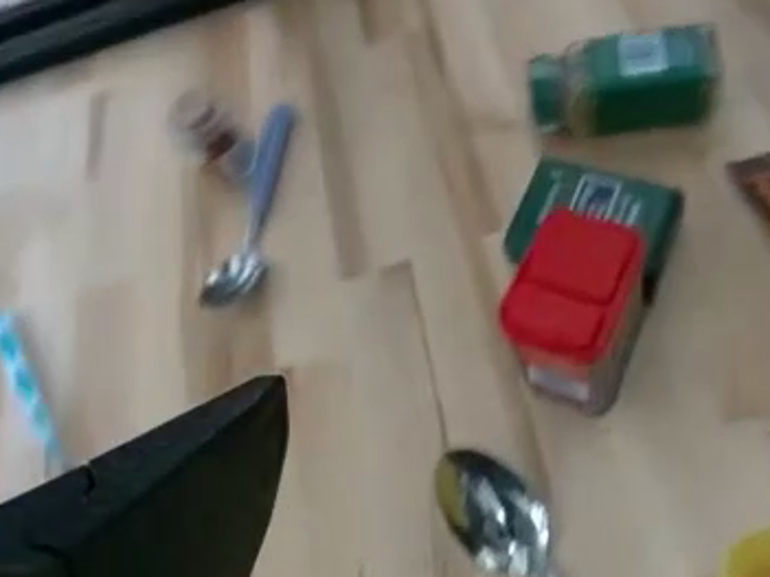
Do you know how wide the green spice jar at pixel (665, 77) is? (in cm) 5.2
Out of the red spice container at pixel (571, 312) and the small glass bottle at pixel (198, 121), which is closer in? red spice container
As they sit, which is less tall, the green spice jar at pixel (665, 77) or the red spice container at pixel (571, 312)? green spice jar
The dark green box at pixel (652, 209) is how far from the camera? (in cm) 36.6
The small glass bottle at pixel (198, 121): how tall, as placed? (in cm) 5.6
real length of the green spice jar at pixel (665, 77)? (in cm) 10.5
